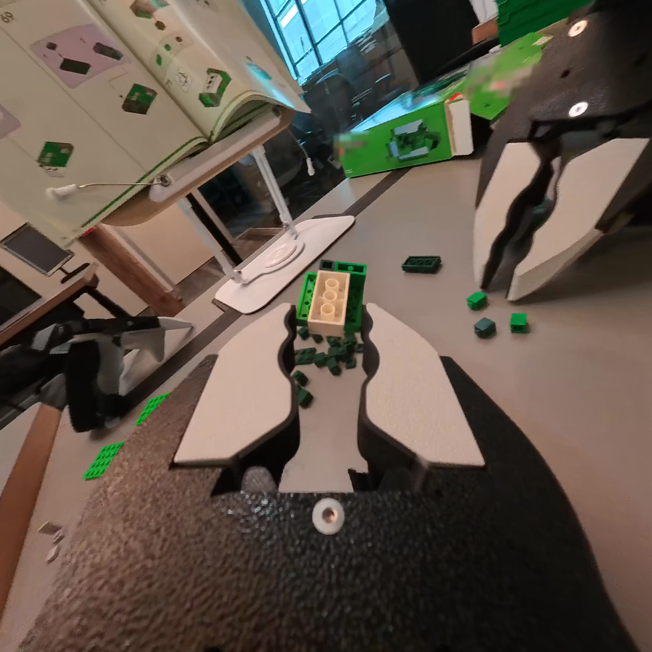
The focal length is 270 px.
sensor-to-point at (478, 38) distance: 71.6 centimetres
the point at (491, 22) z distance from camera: 66.7 centimetres
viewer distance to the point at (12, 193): 23.6 centimetres
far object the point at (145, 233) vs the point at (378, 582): The point at (145, 233)
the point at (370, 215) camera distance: 40.8 centimetres
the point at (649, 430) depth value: 11.2 centimetres
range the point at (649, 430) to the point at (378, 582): 14.3 centimetres
